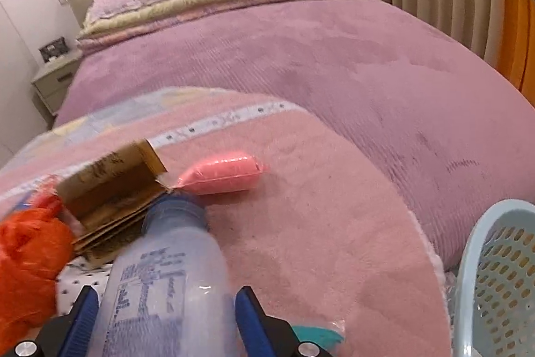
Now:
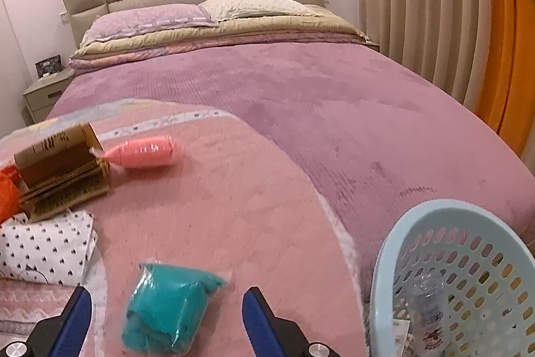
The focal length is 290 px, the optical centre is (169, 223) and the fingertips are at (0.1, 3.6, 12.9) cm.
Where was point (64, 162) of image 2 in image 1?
[120, 188]
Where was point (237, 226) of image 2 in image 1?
[343, 262]
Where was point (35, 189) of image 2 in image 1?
[94, 230]
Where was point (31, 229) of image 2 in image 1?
[100, 284]
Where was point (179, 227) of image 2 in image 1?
[280, 268]
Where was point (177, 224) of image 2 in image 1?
[276, 264]
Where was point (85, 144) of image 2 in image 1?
[146, 166]
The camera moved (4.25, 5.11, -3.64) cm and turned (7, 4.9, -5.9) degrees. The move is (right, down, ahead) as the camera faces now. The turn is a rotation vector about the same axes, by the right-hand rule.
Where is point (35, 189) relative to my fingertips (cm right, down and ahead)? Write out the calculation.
In image 1: (94, 230)
Lens distortion: large, but it has little effect on this depth
With the camera's turn undone = (94, 230) rotated by (-7, -4.9, 5.9) degrees = (64, 257)
Disparity in y = 257 - 189 = 68 px
Pixels from centre = 257 - 223 = 34 px
Depth = (focal length * move down - pixels from centre * move ahead) / disparity = (290 * 5.11 - 34 * (-3.64)) / 68 = (1481.9 - (-123.76)) / 68 = 1605.66 / 68 = 23.6 cm
Right of the camera ≈ -11.9 cm
Down from the camera ≈ -3.0 cm
From the fingertips = (right, down, depth) - fingertips = (-11.9, -3.0, 23.6) - (0.1, 3.6, 12.9) = (-12.0, -6.6, 10.7) cm
Between the fingers? no
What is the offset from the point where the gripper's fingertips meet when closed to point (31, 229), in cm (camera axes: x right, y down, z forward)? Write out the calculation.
In image 1: (100, 284)
Lens distortion: large, but it has little effect on this depth
With the camera's turn undone = (100, 284) rotated by (-7, -4.9, 5.9) degrees = (62, 315)
Disparity in y = 315 - 229 = 86 px
Pixels from centre = 315 - 223 = 92 px
Depth = (focal length * move down - pixels from centre * move ahead) / disparity = (290 * 5.11 - 92 * (-3.64)) / 86 = (1481.9 - (-334.88)) / 86 = 1816.78 / 86 = 21.1 cm
Right of the camera ≈ -10.9 cm
Down from the camera ≈ 0.5 cm
From the fingertips = (right, down, depth) - fingertips = (-10.9, 0.5, 21.1) - (0.1, 3.6, 12.9) = (-11.0, -3.1, 8.2) cm
Between the fingers? no
